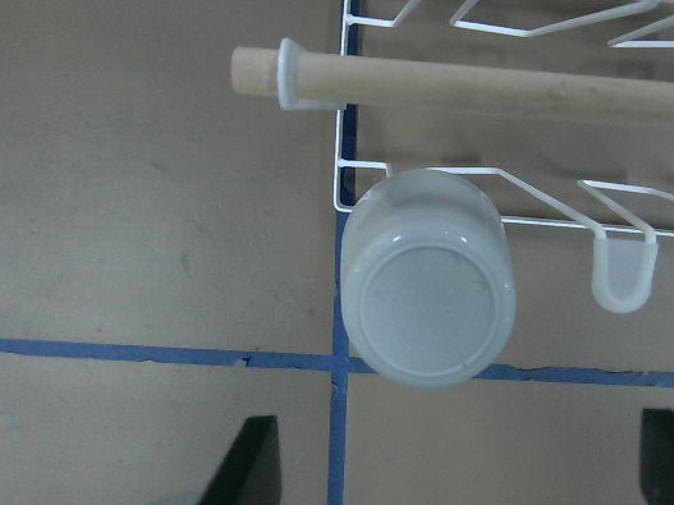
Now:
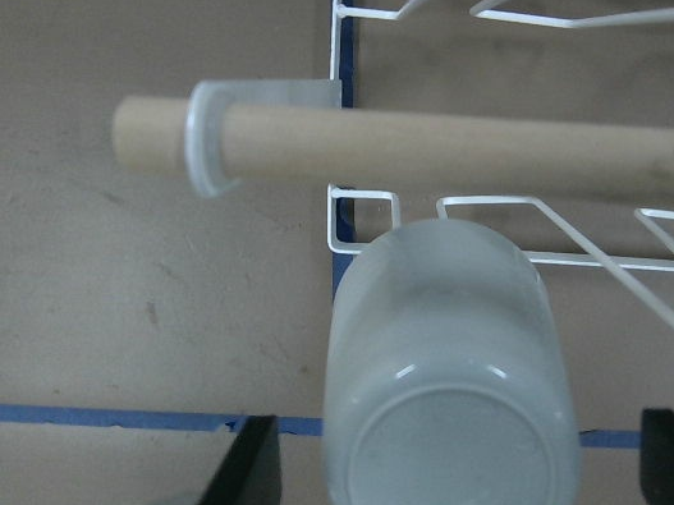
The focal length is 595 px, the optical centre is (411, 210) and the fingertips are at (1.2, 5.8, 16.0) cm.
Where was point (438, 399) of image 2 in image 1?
[421, 253]
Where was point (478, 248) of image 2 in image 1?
[451, 183]
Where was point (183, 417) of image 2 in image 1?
[206, 353]
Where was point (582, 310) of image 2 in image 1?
[539, 262]
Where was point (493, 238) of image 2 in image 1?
[462, 181]
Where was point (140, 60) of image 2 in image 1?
[187, 51]
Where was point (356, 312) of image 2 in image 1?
[363, 216]
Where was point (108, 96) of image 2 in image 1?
[159, 83]
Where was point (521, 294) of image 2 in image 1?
[480, 209]
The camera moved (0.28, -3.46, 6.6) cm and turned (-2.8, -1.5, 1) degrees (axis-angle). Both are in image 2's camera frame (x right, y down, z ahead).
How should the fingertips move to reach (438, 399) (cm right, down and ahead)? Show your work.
Same point in image 1: (421, 253)
Lens distortion: small
With the camera's turn undone = (421, 253) rotated by (2.8, 1.5, -1) degrees = (437, 224)
Parallax in y = 224 − 399 = -175 px
Pixels from centre = 224 − 210 = 14 px
Depth = (focal length × move down − pixels from centre × move ahead) ÷ parallax = (595 × (-3.46) − 14 × 6.6) ÷ (-175) = (-2058.7 − 92.4) ÷ (-175) = -2151.1 ÷ (-175) = 12.3 cm
Right of the camera = (x − centre x) × depth ÷ focal length = (438 − 411) × 12.3 ÷ 595 = 0.6 cm
Down from the camera = (y − centre y) × depth ÷ focal length = (399 − 210) × 12.3 ÷ 595 = 3.9 cm
From the fingertips = (right, down, depth) − fingertips = (0.6, 3.9, 12.3) − (1.2, 5.8, 16.0) = (-0.6, -1.9, -3.7) cm
Between the fingers? no
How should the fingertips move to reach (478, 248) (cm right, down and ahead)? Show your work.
Same point in image 1: (451, 183)
Lens distortion: small
With the camera's turn undone = (451, 183) rotated by (2.8, 1.5, -1) degrees = (466, 153)
Parallax in y = 153 − 248 = -95 px
Pixels from centre = 153 − 210 = -57 px
Depth = (focal length × move down − pixels from centre × move ahead) ÷ parallax = (595 × (-3.46) − (-57) × 6.6) ÷ (-95) = (-2058.7 − (-376.2)) ÷ (-95) = -1682.5 ÷ (-95) = 17.7 cm
Right of the camera = (x − centre x) × depth ÷ focal length = (478 − 411) × 17.7 ÷ 595 = 2.0 cm
Down from the camera = (y − centre y) × depth ÷ focal length = (248 − 210) × 17.7 ÷ 595 = 1.1 cm
From the fingertips = (right, down, depth) − fingertips = (2.0, 1.1, 17.7) − (1.2, 5.8, 16.0) = (0.8, -4.7, 1.7) cm
Between the fingers? no
